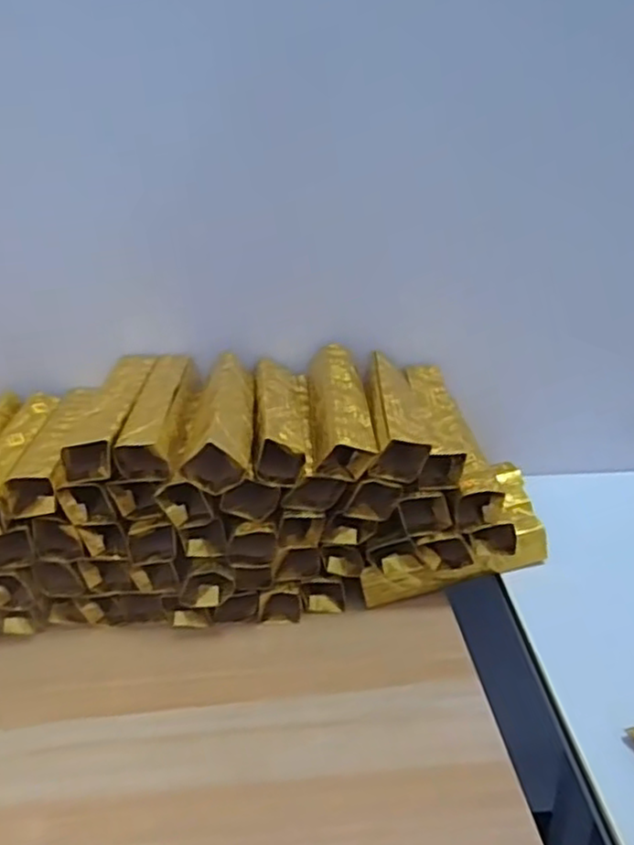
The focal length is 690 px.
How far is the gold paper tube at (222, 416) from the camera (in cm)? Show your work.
Edge pixels: (231, 353), (212, 495)
Real size ≈ 9.4 cm
Apparent size = sqrt((231 - 212)^2 + (495 - 353)^2) = 143 px
Depth = focal length * real size / apparent size = 690 * 9.4 / 143 = 45.4 cm
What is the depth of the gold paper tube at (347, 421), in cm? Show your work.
Edge pixels: (337, 344), (347, 480)
Real size ≈ 9.3 cm
Apparent size = sqrt((347 - 337)^2 + (480 - 344)^2) = 136 px
Depth = focal length * real size / apparent size = 690 * 9.3 / 136 = 47.2 cm
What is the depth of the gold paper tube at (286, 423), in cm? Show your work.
Edge pixels: (283, 366), (282, 486)
Real size ≈ 8.1 cm
Apparent size = sqrt((283 - 282)^2 + (486 - 366)^2) = 120 px
Depth = focal length * real size / apparent size = 690 * 8.1 / 120 = 46.6 cm
